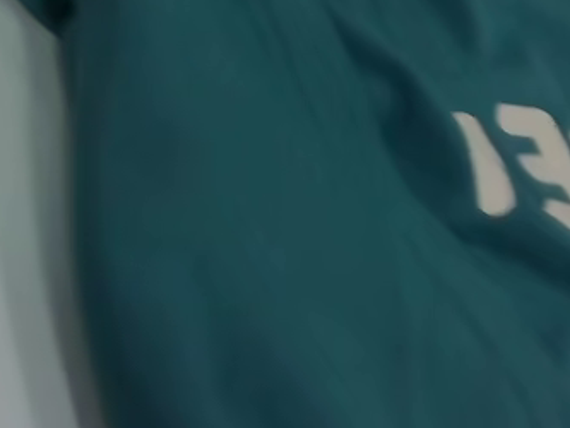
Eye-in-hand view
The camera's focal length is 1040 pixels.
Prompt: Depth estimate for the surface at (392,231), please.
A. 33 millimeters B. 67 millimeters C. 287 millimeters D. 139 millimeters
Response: C

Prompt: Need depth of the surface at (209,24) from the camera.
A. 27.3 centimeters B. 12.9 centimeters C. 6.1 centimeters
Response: A

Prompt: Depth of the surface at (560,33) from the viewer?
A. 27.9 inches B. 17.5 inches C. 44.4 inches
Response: B

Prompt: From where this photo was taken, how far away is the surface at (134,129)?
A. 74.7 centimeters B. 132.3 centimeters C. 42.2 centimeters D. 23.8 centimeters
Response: D

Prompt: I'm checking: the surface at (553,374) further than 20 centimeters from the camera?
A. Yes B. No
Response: A

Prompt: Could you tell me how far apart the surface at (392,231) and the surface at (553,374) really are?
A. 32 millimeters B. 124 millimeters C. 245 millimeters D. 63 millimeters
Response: D

